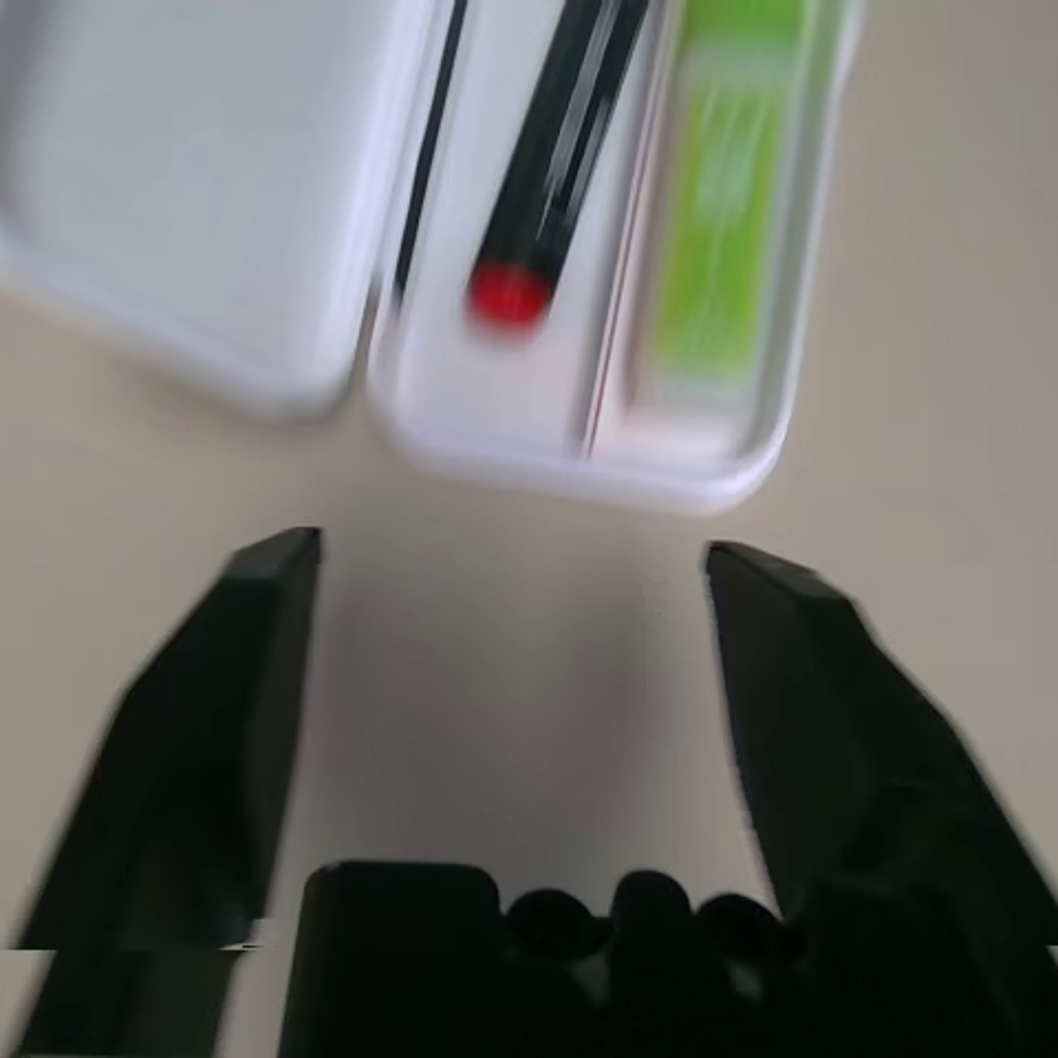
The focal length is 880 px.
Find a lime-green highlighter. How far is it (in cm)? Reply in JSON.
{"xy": [741, 60], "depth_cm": 18.0}
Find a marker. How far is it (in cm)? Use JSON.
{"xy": [521, 263], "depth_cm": 17.8}
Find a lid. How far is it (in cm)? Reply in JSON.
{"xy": [230, 111], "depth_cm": 16.0}
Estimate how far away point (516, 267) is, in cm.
17.8
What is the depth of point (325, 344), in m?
0.18
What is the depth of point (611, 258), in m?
0.18
